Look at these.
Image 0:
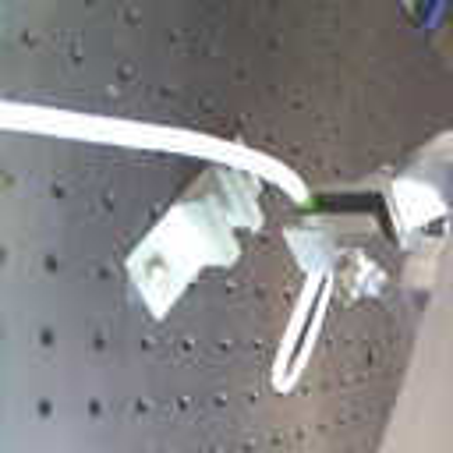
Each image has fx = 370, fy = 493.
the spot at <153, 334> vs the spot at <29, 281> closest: spot at <29, 281>
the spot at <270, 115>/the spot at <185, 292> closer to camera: spot at <185, 292>
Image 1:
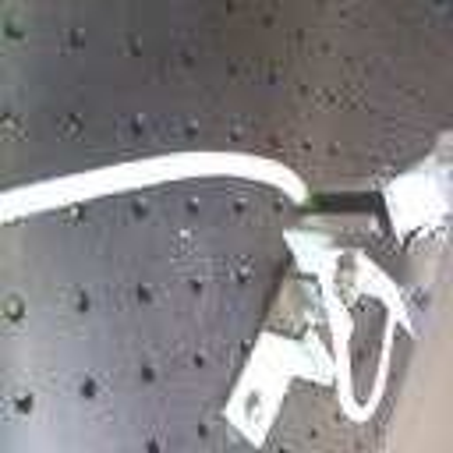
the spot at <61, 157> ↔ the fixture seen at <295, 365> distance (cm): 12.7
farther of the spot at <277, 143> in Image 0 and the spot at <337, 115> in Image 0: spot at <337, 115> in Image 0
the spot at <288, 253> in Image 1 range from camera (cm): 18.7
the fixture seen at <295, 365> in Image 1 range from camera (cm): 17.4
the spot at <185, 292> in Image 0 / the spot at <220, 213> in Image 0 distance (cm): 4.0
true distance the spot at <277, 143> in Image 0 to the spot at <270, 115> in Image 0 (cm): 1.5
